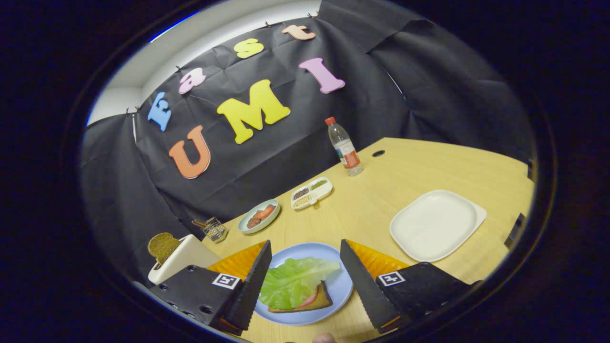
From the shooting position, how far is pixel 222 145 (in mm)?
775

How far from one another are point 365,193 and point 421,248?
0.826ft

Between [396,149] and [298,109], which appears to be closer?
[396,149]

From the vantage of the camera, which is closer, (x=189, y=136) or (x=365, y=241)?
(x=365, y=241)

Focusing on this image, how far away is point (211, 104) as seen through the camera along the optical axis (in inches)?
27.61

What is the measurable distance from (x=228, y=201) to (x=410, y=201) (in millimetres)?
922

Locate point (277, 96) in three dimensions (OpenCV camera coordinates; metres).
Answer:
(-0.184, -0.506, 0.754)

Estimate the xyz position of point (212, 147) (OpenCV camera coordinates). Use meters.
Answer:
(-0.577, -0.178, 0.767)

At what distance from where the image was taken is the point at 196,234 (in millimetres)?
813

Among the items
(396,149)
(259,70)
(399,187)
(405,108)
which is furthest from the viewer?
(405,108)

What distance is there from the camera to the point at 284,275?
0.197 meters

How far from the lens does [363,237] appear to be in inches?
9.98

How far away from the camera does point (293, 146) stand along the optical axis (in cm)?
82.6

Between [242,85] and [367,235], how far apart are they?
1.002m

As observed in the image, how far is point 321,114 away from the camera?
0.801m

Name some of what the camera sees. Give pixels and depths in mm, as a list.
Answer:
- bottle [344,145]: 481 mm

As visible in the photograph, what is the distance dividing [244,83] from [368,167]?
0.866 metres

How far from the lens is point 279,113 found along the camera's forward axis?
780mm
